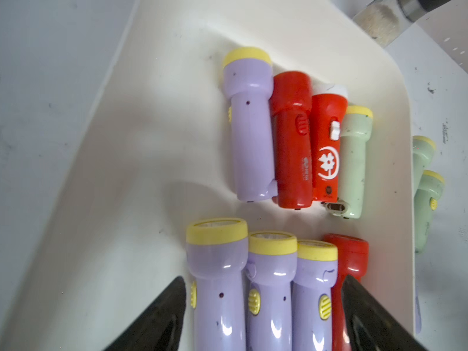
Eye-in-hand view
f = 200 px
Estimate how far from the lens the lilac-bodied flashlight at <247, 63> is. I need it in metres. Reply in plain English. The estimated depth of the lilac-bodied flashlight at <247, 63> from the camera is 0.162 m.
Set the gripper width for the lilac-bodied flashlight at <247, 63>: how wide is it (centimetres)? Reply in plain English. The width across the lilac-bodied flashlight at <247, 63> works out to 3.4 cm.
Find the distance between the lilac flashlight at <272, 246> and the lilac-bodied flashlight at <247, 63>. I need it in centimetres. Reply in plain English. Measured point to point, the lilac flashlight at <272, 246> and the lilac-bodied flashlight at <247, 63> are 13.8 cm apart.
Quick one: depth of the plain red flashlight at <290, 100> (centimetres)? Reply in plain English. Looking through the camera, the plain red flashlight at <290, 100> is about 18.3 cm away.
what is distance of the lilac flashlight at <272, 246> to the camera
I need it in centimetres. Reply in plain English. Seen from the camera, the lilac flashlight at <272, 246> lies at a depth of 15.0 cm.
